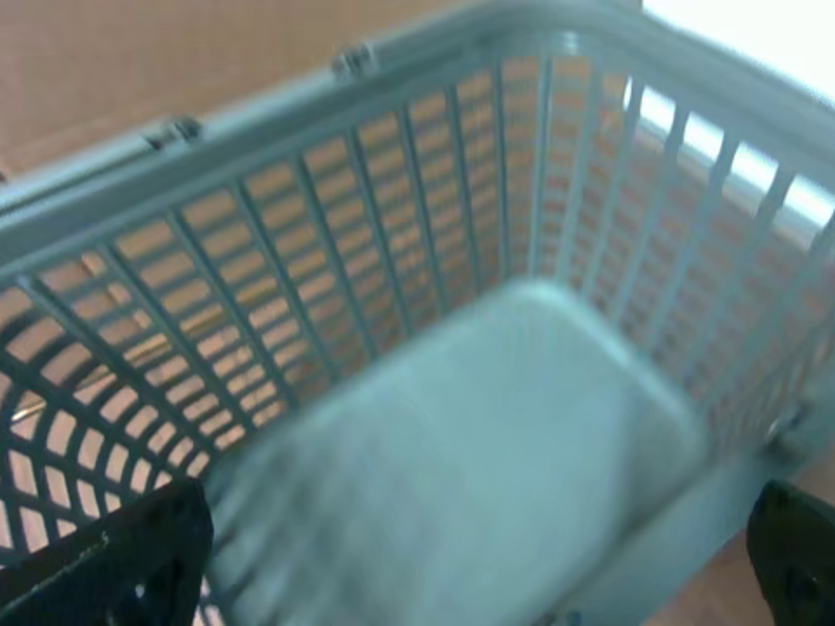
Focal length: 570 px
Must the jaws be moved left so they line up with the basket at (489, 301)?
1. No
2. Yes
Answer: 1
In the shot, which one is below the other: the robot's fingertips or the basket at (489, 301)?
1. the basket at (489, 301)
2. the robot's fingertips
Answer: 2
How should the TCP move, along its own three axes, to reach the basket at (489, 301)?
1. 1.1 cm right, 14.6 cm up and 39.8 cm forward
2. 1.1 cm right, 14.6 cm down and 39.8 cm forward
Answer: 2
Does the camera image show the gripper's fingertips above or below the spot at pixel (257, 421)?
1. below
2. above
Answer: 1
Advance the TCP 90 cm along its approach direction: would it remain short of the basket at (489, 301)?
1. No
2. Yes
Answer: 1
